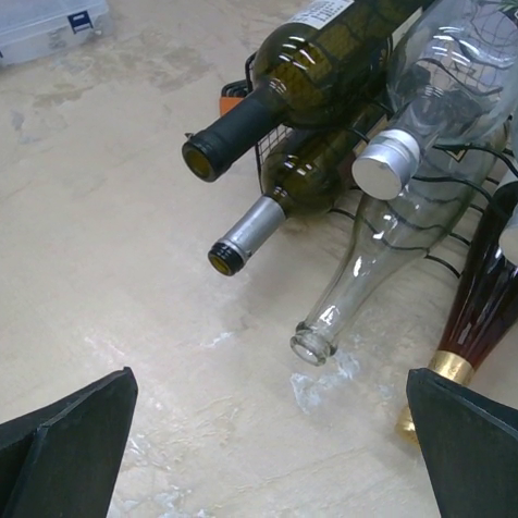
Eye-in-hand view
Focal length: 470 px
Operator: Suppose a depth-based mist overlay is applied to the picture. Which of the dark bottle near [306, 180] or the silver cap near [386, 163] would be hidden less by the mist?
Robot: The silver cap
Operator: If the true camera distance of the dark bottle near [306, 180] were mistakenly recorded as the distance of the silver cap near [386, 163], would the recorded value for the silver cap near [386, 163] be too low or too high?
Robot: Too high
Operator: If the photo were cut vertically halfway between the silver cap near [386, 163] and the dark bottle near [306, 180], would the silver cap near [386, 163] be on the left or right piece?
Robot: Right
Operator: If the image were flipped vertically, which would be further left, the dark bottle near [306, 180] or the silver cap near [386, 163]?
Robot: The dark bottle
